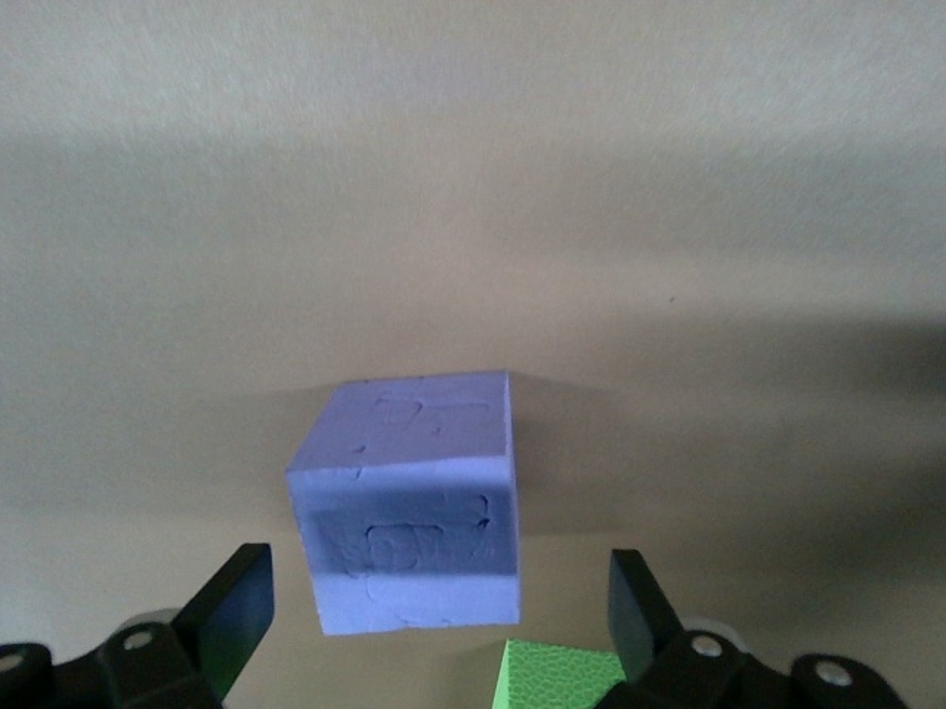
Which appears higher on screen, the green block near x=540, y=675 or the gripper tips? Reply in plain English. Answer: The gripper tips are higher in the 2D image.
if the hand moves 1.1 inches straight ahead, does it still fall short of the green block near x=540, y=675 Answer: Yes.
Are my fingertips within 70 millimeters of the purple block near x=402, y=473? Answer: Yes.
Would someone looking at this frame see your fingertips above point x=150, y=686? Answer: Yes.
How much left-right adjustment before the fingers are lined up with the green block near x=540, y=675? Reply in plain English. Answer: Lining my fingers up with the green block near x=540, y=675 takes a sideways move of 3.6 centimeters right.
